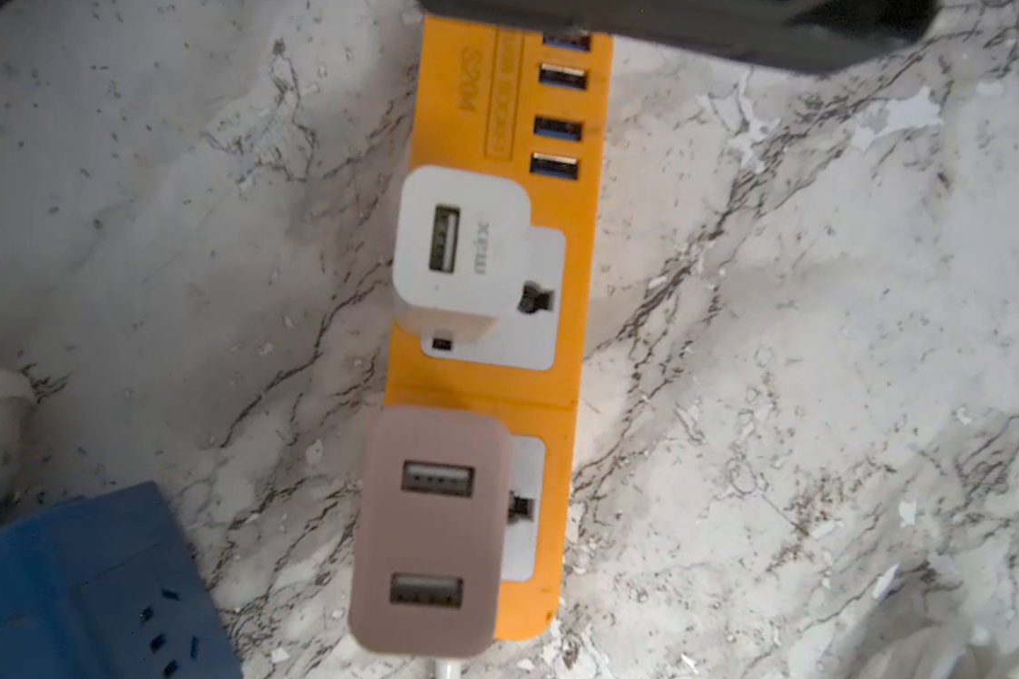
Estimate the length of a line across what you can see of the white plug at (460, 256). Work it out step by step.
Real size ≈ 2.6 cm
Edge pixels: (396, 251), (526, 263)
Apparent size = √((526 − 396)² + (263 − 251)²) = 131 px
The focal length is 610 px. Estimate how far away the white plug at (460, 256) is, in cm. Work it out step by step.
Depth = focal length × real size ÷ apparent size = 610 × 2.6 ÷ 131 = 12.1 cm
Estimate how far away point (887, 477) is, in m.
0.198
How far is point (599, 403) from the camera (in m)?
0.189
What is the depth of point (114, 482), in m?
0.174
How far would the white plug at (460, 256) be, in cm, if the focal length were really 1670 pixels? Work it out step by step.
Depth = focal length × real size ÷ apparent size = 1670 × 2.6 ÷ 131 = 33.1 cm
